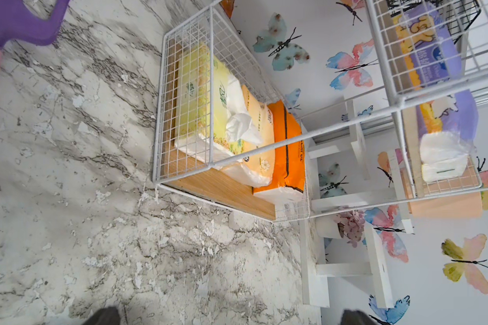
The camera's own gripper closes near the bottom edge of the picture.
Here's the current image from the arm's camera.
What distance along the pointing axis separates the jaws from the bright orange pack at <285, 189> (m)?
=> 0.314 metres
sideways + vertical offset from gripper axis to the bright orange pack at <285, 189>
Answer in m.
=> 0.092 metres right, 0.133 metres down
